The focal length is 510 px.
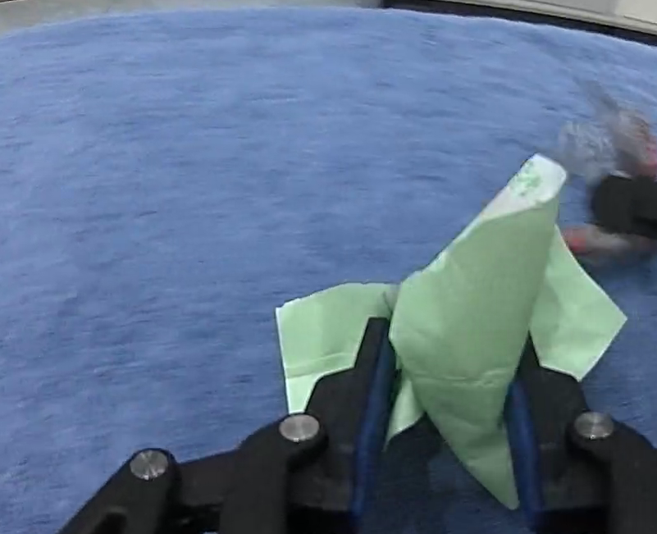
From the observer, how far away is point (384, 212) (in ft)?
0.586

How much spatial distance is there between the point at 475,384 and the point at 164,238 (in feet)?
0.383

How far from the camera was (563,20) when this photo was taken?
47.50 inches

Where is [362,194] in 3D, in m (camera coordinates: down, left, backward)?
(-0.026, -0.013, -0.184)

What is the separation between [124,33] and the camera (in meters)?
0.239

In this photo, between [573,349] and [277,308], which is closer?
[573,349]

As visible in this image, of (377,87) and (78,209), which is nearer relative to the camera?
(78,209)

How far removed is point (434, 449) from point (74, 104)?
206 millimetres

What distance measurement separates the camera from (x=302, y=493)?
7.4 centimetres

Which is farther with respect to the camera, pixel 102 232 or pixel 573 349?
pixel 102 232

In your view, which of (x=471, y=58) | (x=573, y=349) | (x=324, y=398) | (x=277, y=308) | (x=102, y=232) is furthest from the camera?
(x=471, y=58)

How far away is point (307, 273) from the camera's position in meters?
0.163

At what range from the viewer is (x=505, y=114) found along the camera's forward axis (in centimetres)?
21.7

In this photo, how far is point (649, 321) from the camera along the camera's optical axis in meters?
0.155

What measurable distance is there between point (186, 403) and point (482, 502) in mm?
85

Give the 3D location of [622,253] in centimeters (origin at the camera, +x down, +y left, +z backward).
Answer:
(-0.3, -11.2, -17.0)

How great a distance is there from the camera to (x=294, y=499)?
0.239 ft

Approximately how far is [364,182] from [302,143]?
0.103 ft

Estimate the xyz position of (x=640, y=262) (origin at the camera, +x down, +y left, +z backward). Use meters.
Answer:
(0.001, -0.121, -0.171)

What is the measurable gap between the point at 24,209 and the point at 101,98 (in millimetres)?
68

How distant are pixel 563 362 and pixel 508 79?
0.173 m

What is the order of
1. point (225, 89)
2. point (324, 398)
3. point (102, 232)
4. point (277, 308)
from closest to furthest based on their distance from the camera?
point (324, 398) < point (277, 308) < point (102, 232) < point (225, 89)

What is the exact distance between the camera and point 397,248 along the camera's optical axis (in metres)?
0.170
